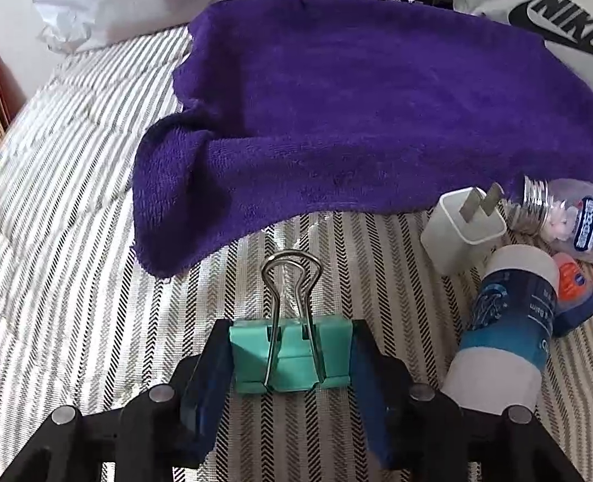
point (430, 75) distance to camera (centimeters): 23
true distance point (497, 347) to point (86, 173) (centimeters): 22
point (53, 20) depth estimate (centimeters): 23
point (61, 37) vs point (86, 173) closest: point (86, 173)
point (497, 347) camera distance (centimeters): 9
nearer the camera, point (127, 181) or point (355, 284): point (355, 284)
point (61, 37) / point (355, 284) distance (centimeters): 38
